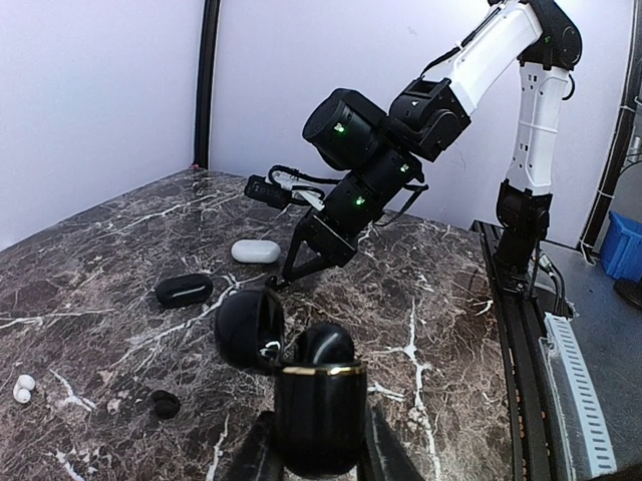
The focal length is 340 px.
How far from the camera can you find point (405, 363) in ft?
1.065

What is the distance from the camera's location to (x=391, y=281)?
46.2 cm

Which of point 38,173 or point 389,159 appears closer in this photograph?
point 389,159

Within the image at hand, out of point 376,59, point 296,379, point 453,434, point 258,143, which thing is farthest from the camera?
point 258,143

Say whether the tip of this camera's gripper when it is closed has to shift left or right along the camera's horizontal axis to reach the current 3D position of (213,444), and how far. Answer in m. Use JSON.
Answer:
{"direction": "left", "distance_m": 0.077}

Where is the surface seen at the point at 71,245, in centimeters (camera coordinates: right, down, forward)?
(-36.6, 0.4, 43.5)

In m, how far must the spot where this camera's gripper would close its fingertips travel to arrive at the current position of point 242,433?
0.180

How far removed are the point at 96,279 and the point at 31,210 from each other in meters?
0.250

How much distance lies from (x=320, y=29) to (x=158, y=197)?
512 mm

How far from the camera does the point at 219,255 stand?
18.61 inches

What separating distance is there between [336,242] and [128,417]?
0.262m

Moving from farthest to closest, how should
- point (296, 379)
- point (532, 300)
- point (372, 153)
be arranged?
point (532, 300) → point (372, 153) → point (296, 379)

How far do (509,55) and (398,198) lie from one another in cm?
46.7

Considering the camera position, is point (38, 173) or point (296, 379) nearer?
point (296, 379)

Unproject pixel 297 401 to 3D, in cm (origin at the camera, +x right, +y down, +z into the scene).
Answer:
(-0.3, 3.4, 6.8)

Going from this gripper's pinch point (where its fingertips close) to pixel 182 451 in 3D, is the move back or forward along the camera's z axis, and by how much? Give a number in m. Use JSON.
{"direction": "forward", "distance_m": 0.118}

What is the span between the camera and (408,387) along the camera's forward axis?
29.6 centimetres

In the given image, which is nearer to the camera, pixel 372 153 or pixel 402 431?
pixel 402 431

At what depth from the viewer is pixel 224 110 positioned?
84.3cm

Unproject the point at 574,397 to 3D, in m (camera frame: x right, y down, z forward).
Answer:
(0.286, 0.169, 0.273)

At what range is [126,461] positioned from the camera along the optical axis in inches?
7.51

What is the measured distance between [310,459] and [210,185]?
0.712m

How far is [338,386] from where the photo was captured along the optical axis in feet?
0.223

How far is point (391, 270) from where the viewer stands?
0.490 metres

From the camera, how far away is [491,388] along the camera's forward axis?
0.971ft

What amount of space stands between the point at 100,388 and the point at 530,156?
586 millimetres

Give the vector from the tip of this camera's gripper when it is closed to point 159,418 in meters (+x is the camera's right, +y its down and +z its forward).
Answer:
(-0.124, 0.087, 0.140)
